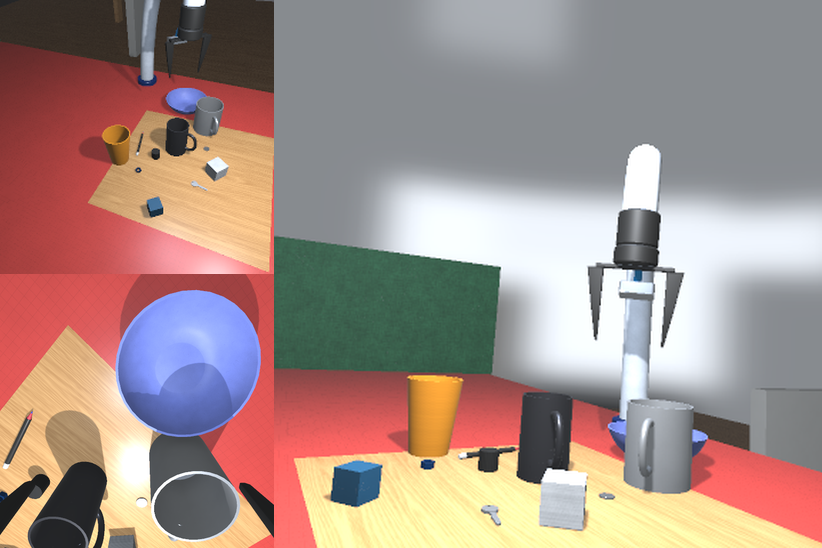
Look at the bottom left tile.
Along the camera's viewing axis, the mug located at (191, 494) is 26.4 cm out.
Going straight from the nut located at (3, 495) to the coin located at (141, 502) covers 23.5 cm.
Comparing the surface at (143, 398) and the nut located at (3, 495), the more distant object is the nut located at (3, 495).
